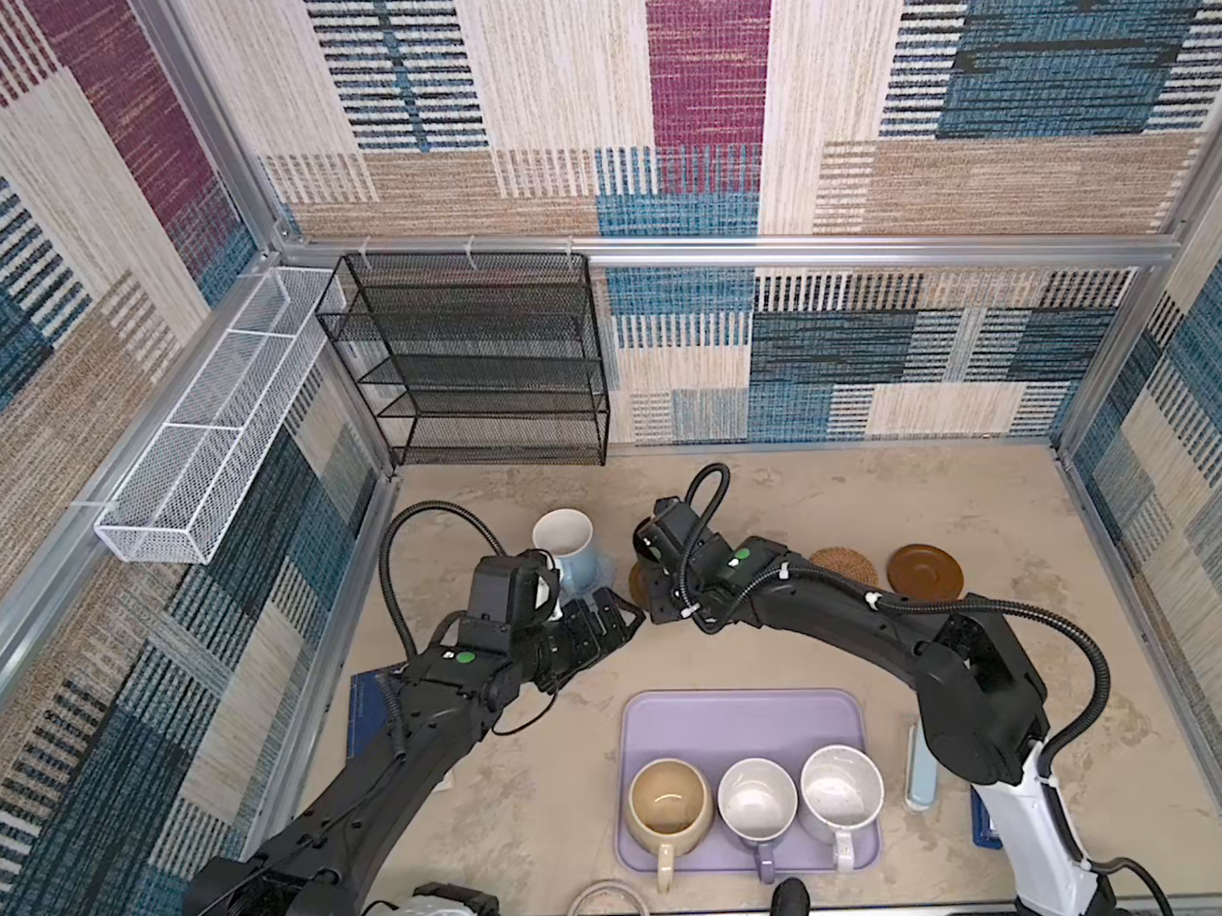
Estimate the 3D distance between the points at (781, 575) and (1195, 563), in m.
0.670
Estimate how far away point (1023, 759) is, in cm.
57.4
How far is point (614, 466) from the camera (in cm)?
121.2
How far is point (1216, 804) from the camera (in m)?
0.902
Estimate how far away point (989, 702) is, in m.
0.546
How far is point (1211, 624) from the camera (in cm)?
93.5
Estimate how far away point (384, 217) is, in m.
0.928
